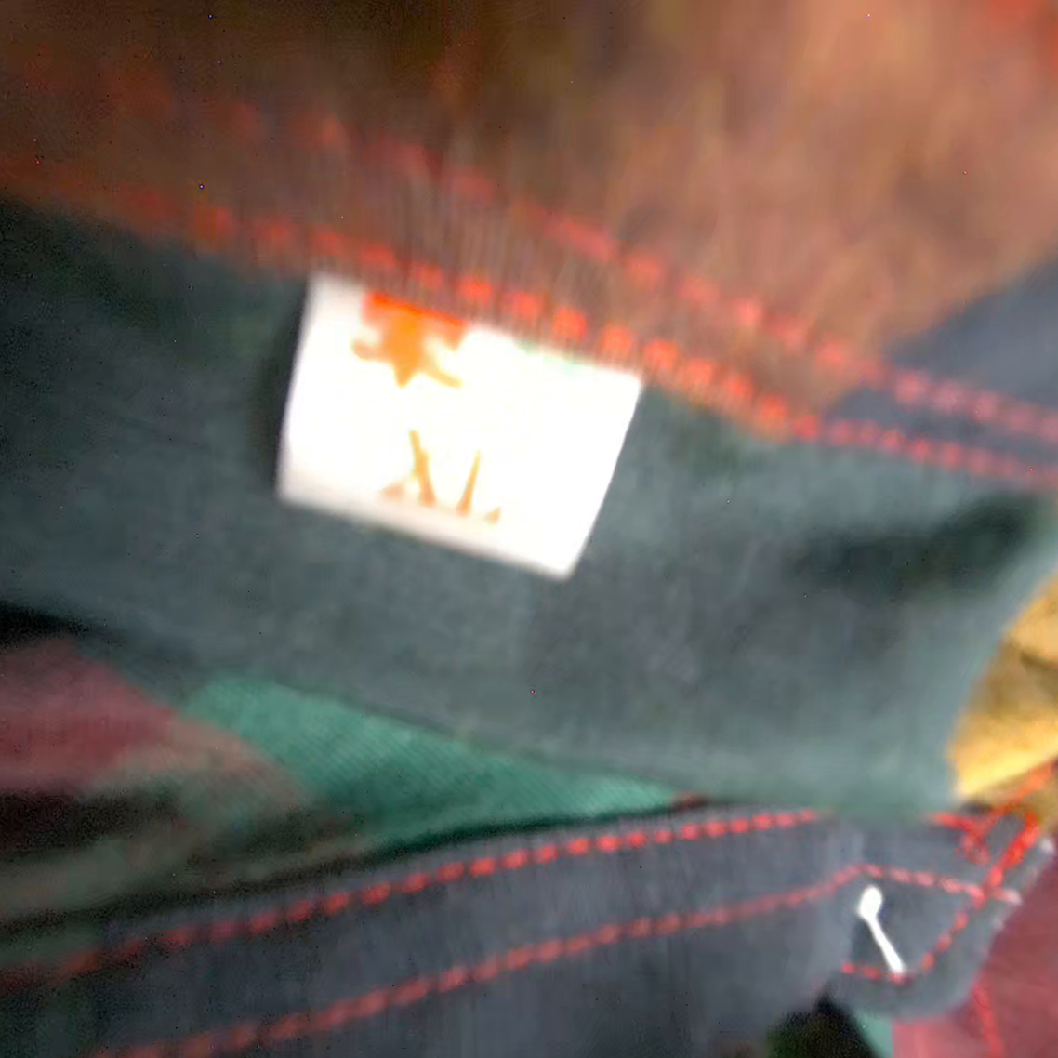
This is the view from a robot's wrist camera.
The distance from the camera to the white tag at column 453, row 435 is 6 cm.
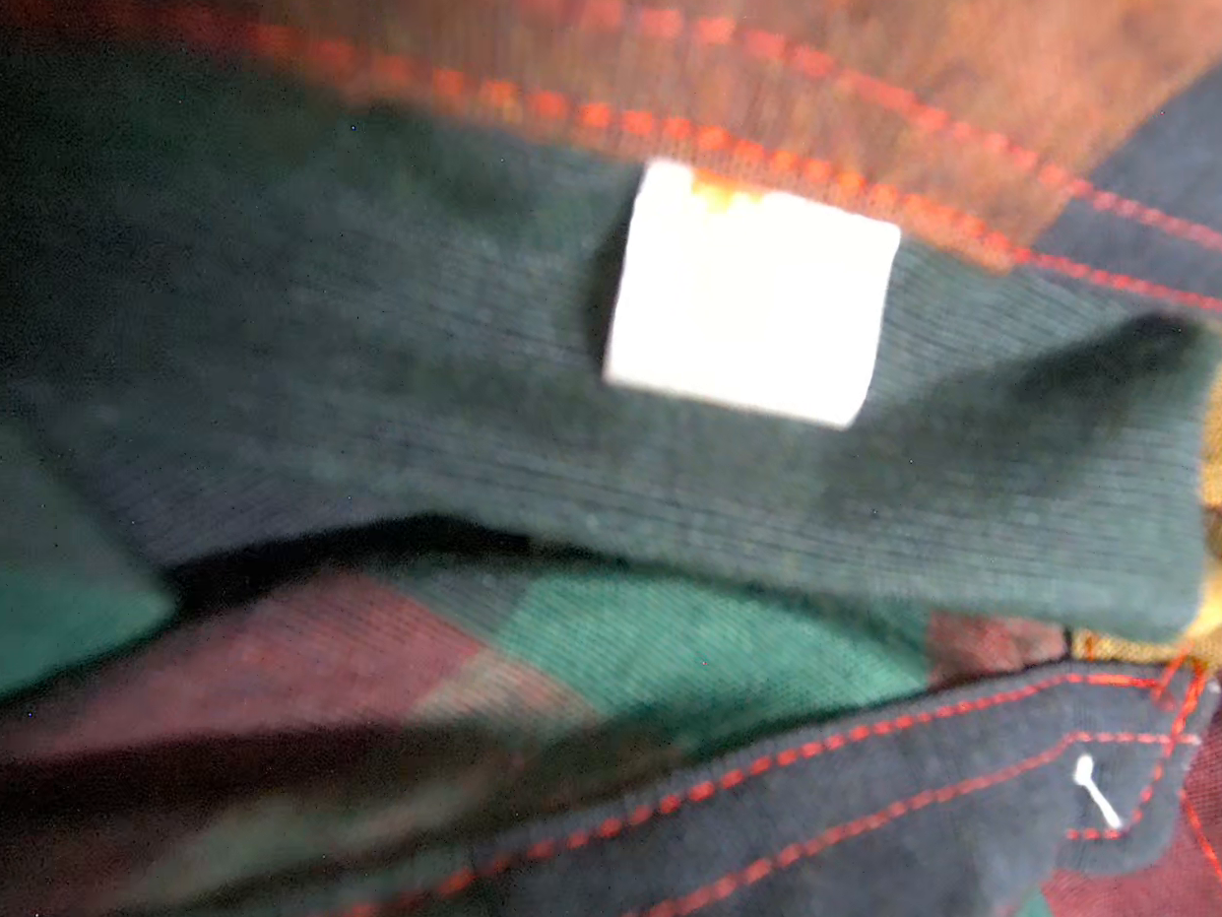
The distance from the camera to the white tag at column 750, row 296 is 6 cm.
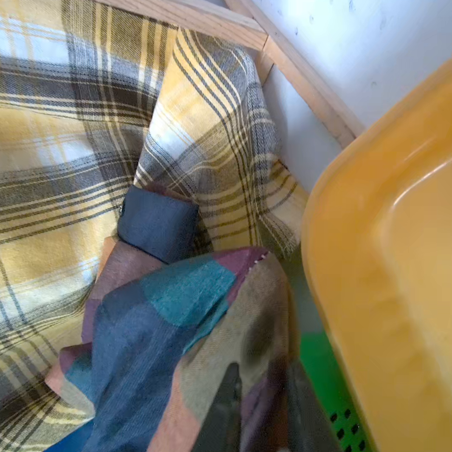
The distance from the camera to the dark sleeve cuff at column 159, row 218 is 23 cm.
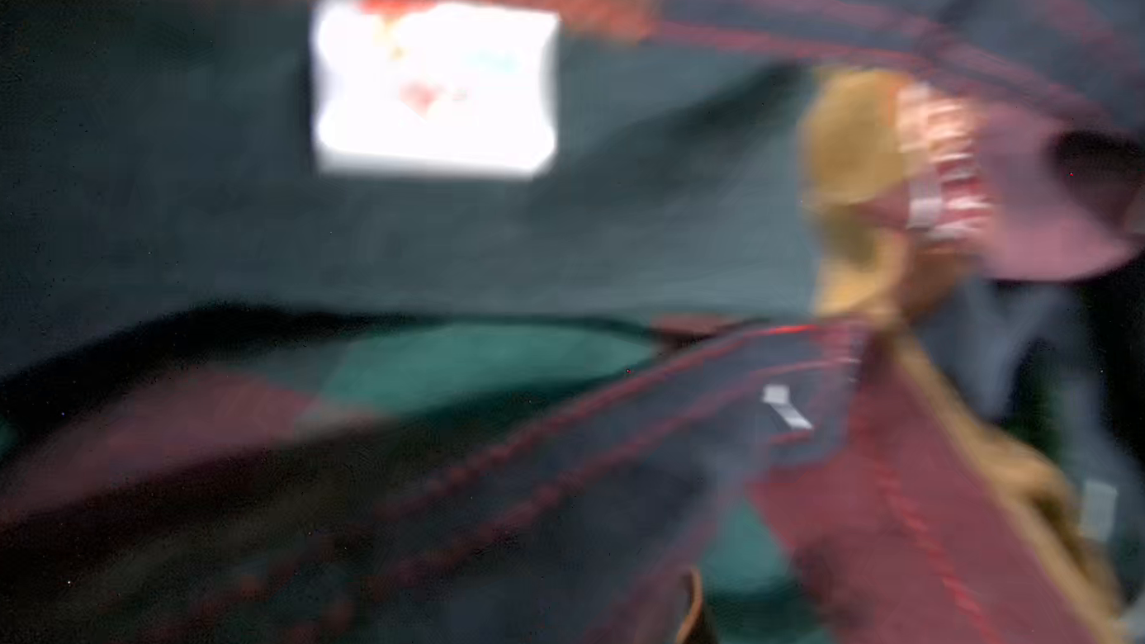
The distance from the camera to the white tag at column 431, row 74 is 5 cm.
